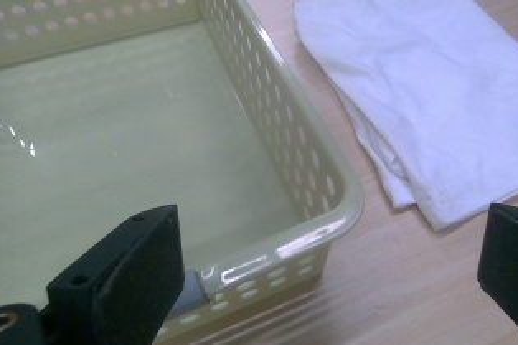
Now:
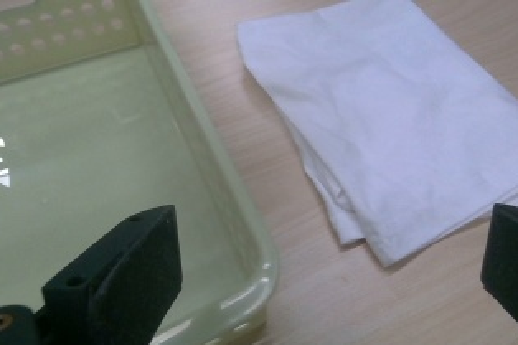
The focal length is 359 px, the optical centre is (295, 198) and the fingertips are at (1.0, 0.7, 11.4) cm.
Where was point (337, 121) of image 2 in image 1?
[390, 96]
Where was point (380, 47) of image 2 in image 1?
[430, 31]
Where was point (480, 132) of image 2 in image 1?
out of view
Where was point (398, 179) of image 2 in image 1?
[449, 150]
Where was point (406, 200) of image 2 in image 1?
[457, 170]
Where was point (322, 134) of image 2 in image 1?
[376, 107]
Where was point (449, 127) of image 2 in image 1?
[498, 107]
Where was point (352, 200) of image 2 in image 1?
[405, 167]
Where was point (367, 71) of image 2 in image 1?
[417, 52]
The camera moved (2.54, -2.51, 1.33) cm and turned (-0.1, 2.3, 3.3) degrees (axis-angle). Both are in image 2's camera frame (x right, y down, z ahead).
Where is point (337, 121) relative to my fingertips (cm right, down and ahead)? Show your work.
Same point in image 1: (390, 96)
Lens distortion: small
Corrected for the turn = (390, 96) rotated by (0.1, -2.3, -3.3) degrees = (369, 91)
Parallax in x = 369 - 337 = 32 px
Pixels from centre = 369 - 295 = 74 px
Depth = (focal length · move right - pixels from centre · move ahead) / parallax = (359 · 2.54 - 74 · 1.33) / 32 = (911.86 - 98.42) / 32 = 813.44 / 32 = 25.4 cm
Right of the camera = (x - centre x) · depth / focal length = (337 - 295) · 25.4 / 359 = 3.0 cm
Down from the camera = (y - centre y) · depth / focal length = (121 - 198) · 25.4 / 359 = -5.4 cm
From the fingertips = (right, down, depth) - fingertips = (3.0, -5.4, 25.4) - (1.0, 0.7, 11.4) = (2.0, -6.1, 14.0) cm
Between the fingers? no
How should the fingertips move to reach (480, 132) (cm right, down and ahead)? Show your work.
Same point in image 1: out of view, so can't triangulate
Depth by eye ≈ 24.6 cm
Right of the camera = (x - centre x) · depth / focal length = (480 - 295) · 24.6 / 359 = 12.7 cm
Down from the camera = (y - centre y) · depth / focal length = (132 - 198) · 24.6 / 359 = -4.5 cm
From the fingertips = (right, down, depth) - fingertips = (12.7, -4.5, 24.6) - (1.0, 0.7, 11.4) = (11.7, -5.2, 13.2) cm
Between the fingers? no
